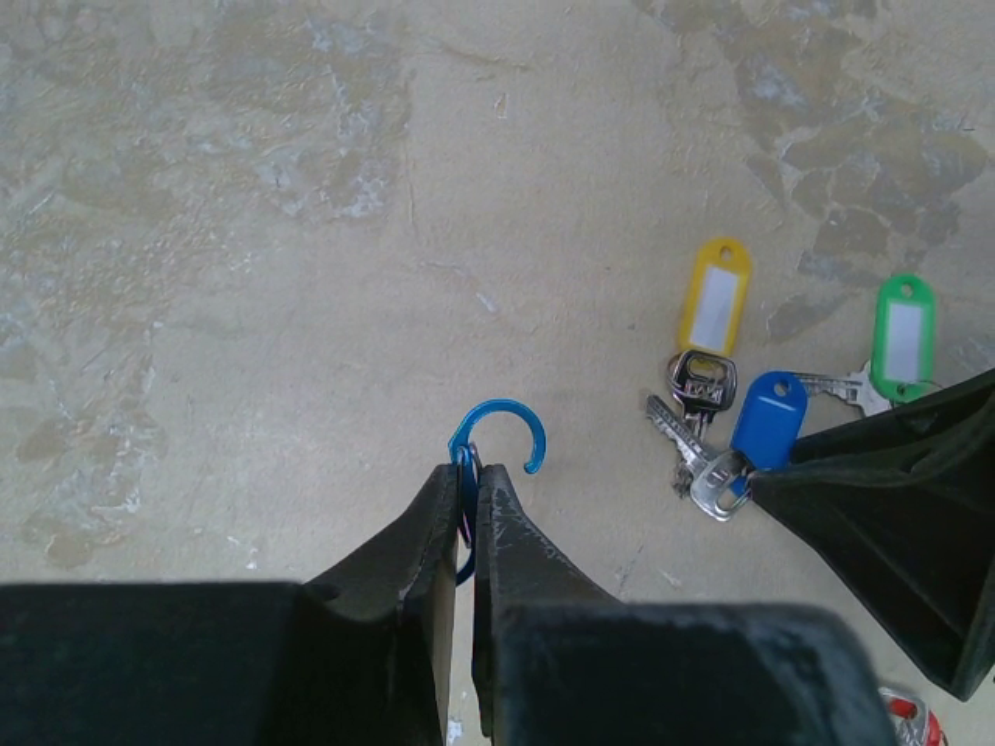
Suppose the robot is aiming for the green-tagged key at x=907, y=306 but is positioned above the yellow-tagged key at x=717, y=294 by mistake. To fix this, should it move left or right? Right
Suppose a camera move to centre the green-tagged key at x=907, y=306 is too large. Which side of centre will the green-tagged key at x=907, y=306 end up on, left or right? Left
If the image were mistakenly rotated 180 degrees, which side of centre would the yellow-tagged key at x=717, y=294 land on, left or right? Left
